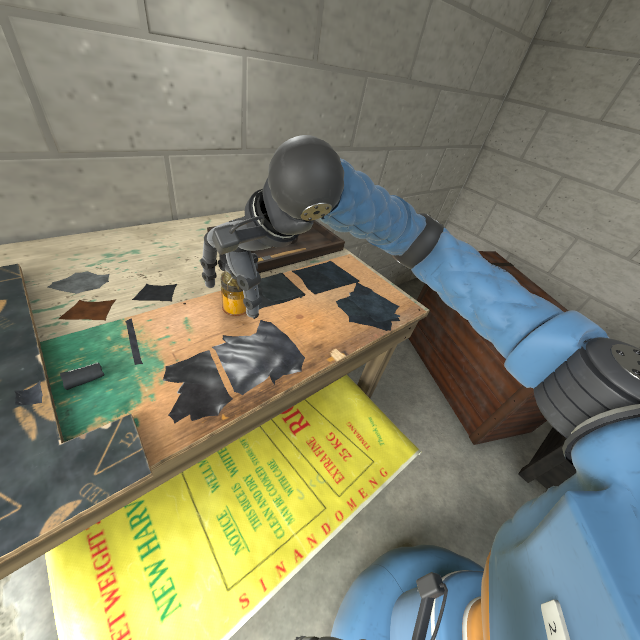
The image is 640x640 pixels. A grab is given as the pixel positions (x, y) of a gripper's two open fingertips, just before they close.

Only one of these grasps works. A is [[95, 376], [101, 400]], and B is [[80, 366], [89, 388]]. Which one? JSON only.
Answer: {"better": "B", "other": "finger_hits_object"}

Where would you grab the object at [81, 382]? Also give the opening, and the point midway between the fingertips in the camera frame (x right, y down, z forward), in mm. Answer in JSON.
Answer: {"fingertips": [[73, 367], [81, 393]], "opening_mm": 57, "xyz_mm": [-364, 90, 453]}

